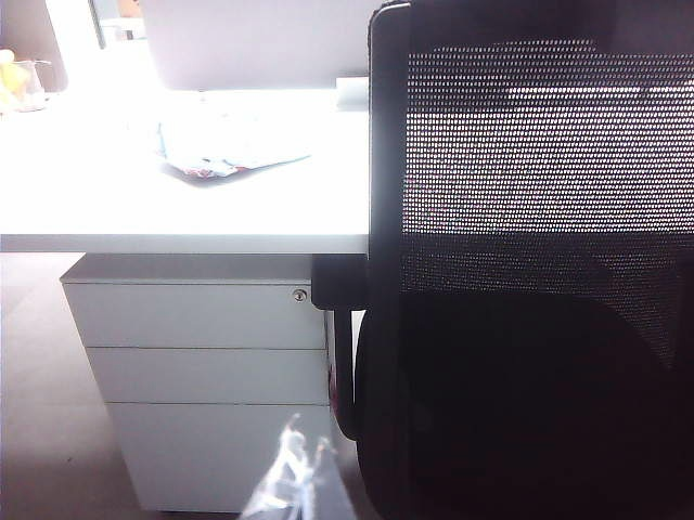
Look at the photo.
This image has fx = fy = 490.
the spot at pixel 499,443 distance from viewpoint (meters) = 0.636
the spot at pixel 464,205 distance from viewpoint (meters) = 0.468
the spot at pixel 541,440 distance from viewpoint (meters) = 0.630
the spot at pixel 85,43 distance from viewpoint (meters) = 1.225
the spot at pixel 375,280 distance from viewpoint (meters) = 0.517
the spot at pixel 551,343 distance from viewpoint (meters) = 0.556
